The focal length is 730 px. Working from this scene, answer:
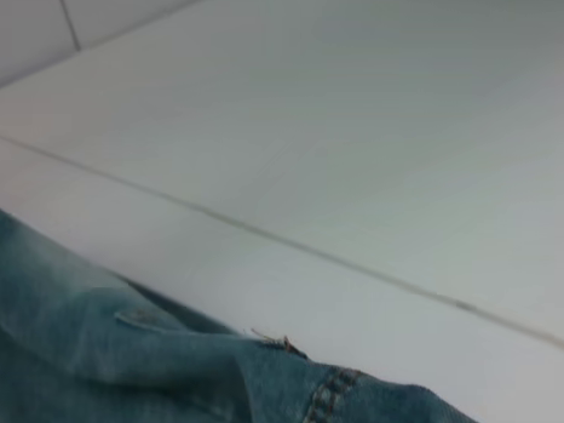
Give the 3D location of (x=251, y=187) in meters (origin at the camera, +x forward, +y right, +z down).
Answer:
(0.635, -0.027, -0.021)

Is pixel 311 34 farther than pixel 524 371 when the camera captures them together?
Yes

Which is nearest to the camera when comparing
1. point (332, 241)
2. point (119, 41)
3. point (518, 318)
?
point (518, 318)

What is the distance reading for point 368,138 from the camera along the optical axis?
67.3 centimetres

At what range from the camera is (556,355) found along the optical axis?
40.8 centimetres

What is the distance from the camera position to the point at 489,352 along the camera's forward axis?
1.375 feet

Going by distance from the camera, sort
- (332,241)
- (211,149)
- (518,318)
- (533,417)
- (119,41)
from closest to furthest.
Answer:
(533,417), (518,318), (332,241), (211,149), (119,41)

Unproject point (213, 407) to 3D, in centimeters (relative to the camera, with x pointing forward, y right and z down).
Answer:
(38.9, -3.5, 10.2)

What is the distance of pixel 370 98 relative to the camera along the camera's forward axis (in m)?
0.745

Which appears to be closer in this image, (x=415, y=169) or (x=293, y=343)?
(x=293, y=343)

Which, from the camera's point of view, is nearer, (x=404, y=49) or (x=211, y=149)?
(x=211, y=149)

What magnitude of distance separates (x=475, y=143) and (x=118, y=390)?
0.368 meters

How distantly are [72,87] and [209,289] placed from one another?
0.506m

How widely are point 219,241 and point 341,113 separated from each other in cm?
22.7

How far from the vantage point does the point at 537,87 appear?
0.699 meters

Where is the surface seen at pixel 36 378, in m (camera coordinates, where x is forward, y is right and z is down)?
(0.442, -0.141, 0.097)

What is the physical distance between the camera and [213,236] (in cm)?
57.8

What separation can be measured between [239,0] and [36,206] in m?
0.572

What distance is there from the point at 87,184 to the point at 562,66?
1.583ft

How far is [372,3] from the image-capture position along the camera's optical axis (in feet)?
3.313

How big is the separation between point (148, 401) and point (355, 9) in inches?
28.64

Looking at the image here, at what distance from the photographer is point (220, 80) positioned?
86.3cm

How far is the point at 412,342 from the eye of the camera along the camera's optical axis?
438 millimetres
